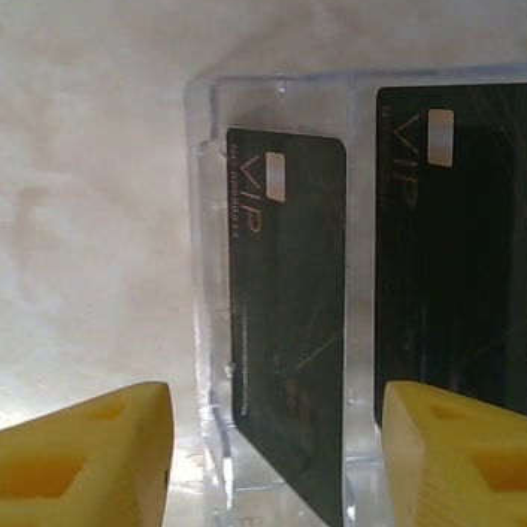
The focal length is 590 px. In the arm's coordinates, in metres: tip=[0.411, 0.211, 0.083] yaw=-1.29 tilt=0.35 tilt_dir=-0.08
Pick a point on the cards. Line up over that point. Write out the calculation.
Cards: at (290, 317)
Where the gripper would land: (249, 301)
Error right in the image ≈ 0.008 m
Error up in the image ≈ 0.000 m
Image right, in the arm's axes = (cos(yaw), sin(yaw)) = (cos(-1.29), sin(-1.29)) = (0.277, -0.961)
Image up, in the arm's axes = (-sin(yaw), cos(yaw)) = (0.961, 0.277)
Move = error right * image right + error up * image up = 0.008 * (0.277, -0.961) + 0.000 * (0.961, 0.277) = (0.002, -0.008) m
New position = tip + move = (0.411, 0.211) + (0.002, -0.008) = (0.413, 0.203) m
Length of the move = sqrt(0.002^2 + (-0.008)^2) = 0.008 m
Lined up already (within 0.02 m)? 0.008 < 0.02, so yes
